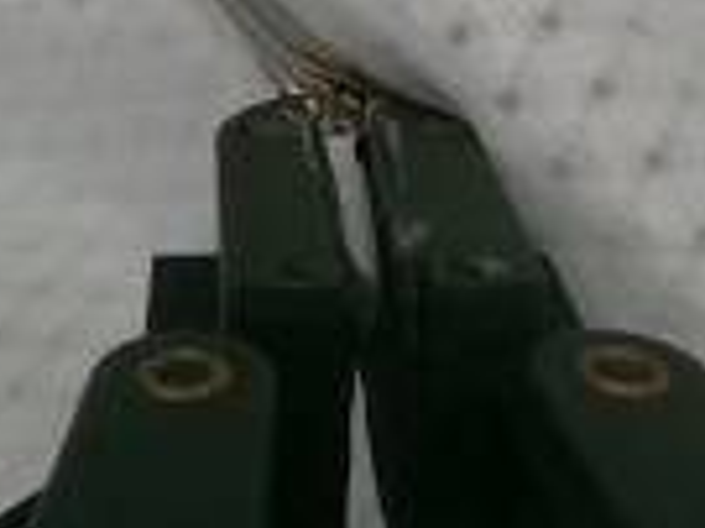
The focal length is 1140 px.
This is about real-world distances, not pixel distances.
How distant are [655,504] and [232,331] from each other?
0.096 feet

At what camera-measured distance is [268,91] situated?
0.117 meters

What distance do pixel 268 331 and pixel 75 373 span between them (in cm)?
4.5

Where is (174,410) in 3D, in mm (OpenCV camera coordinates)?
(-11, 8, 67)

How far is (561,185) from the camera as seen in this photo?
0.305 ft

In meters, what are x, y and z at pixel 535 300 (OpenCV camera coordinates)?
(0.012, 0.002, 0.077)

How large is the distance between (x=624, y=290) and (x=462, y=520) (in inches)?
0.96

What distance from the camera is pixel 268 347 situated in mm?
77

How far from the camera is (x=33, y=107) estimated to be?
13.1cm

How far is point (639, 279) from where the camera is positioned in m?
0.092

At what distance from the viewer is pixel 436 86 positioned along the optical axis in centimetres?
9.6

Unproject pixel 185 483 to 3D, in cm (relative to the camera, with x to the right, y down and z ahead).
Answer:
(-0.9, 1.2, 6.1)

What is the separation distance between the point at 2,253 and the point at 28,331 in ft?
0.038

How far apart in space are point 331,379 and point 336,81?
3.5 centimetres

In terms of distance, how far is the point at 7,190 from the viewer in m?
0.129

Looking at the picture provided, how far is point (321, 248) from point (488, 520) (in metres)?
0.022

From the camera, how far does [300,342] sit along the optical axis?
7.7 cm

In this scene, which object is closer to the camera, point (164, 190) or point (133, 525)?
point (133, 525)

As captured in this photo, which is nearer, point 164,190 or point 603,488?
point 603,488

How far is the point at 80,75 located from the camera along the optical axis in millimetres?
128
